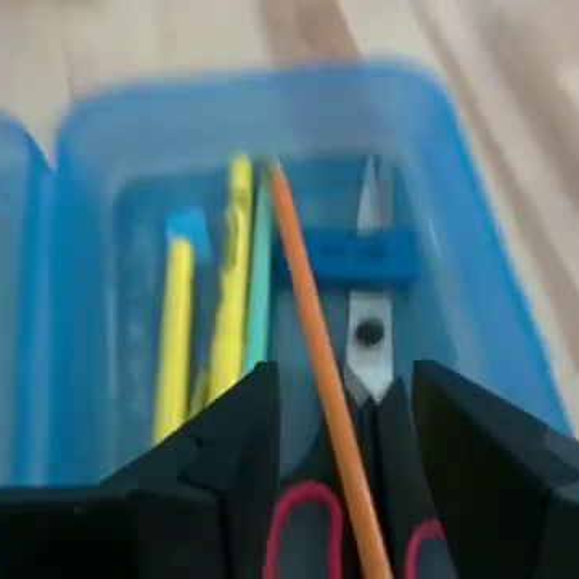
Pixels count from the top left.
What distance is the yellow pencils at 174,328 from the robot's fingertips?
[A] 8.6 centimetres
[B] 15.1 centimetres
[A]

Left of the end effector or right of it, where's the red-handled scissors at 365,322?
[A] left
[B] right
[B]

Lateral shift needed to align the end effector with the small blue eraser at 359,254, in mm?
Right by 12 millimetres

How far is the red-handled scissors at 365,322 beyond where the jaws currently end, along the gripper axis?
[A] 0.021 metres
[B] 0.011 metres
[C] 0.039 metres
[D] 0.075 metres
[D]

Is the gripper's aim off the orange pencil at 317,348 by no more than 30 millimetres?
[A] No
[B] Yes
[B]

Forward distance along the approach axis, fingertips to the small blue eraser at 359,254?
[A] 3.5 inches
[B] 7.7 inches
[A]

